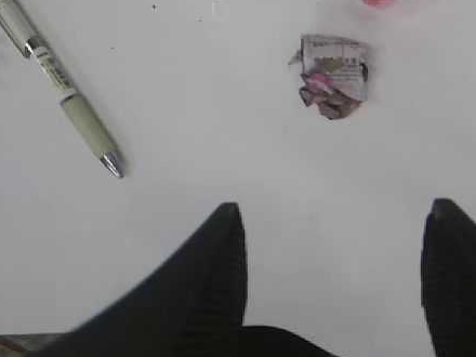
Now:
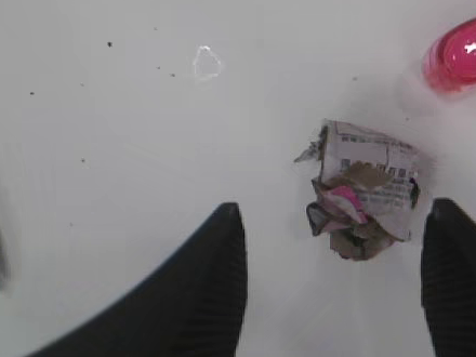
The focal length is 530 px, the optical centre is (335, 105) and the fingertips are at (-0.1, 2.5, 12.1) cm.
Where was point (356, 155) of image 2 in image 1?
[323, 54]
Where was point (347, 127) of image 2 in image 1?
[316, 37]
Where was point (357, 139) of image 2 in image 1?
[323, 43]
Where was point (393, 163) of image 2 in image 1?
[347, 55]
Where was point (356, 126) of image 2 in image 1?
[322, 35]
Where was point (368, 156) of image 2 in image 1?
[330, 53]
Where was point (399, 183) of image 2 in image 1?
[353, 67]
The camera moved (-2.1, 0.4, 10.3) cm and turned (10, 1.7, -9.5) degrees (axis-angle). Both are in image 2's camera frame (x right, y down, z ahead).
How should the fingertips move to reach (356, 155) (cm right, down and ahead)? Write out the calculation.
Match in image 1: (323, 54)
Lens distortion: small
Corrected for the turn = (323, 54) rotated by (-10, -1.7, 9.5) degrees = (308, 144)
Shift in x = 308 - 356 = -48 px
Pixels from centre = 308 - 335 = -27 px
Depth = (focal length * move right - pixels from centre * move ahead) / shift = (530 * (-2.1) - (-27) * 10.3) / (-48) = (-1113 - (-278.1)) / (-48) = -834.9 / (-48) = 17.4 cm
Right of the camera = (x - centre x) * depth / focal length = (356 - 335) * 17.4 / 530 = 0.7 cm
Down from the camera = (y - centre y) * depth / focal length = (155 - 105) * 17.4 / 530 = 1.6 cm
From the fingertips = (right, down, depth) - fingertips = (0.7, 1.6, 17.4) - (-0.1, 2.5, 12.1) = (0.8, -0.9, 5.3) cm
Between the fingers? no
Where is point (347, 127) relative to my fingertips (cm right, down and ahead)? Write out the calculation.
Match in image 1: (316, 37)
Lens distortion: small
Corrected for the turn = (316, 37) rotated by (-10, -1.7, 9.5) degrees = (304, 126)
Shift in x = 304 - 347 = -43 px
Pixels from centre = 304 - 335 = -31 px
Depth = (focal length * move right - pixels from centre * move ahead) / shift = (530 * (-2.1) - (-31) * 10.3) / (-43) = (-1113 - (-319.3)) / (-43) = -793.7 / (-43) = 18.5 cm
Right of the camera = (x - centre x) * depth / focal length = (347 - 335) * 18.5 / 530 = 0.4 cm
Down from the camera = (y - centre y) * depth / focal length = (127 - 105) * 18.5 / 530 = 0.8 cm
From the fingertips = (right, down, depth) - fingertips = (0.4, 0.8, 18.5) - (-0.1, 2.5, 12.1) = (0.5, -1.7, 6.4) cm
Between the fingers? no
